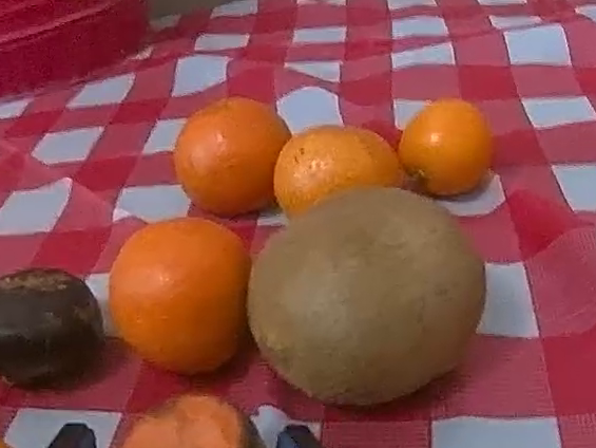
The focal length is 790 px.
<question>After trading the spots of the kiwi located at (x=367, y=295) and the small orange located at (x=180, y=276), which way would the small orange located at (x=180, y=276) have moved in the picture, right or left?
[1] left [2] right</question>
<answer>[2]</answer>
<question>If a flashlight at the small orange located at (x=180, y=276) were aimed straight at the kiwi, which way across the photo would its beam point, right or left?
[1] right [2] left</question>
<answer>[1]</answer>
